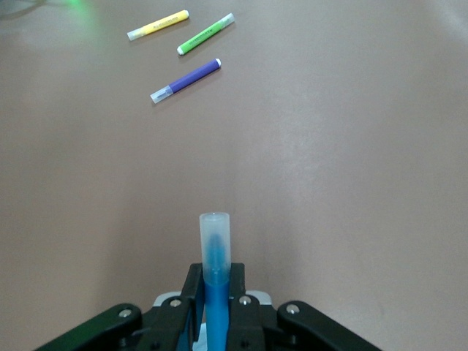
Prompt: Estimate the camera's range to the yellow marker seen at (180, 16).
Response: 0.57 m.

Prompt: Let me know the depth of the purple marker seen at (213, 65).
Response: 0.47 m.

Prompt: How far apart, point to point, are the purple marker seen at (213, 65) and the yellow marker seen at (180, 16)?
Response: 0.19 m.

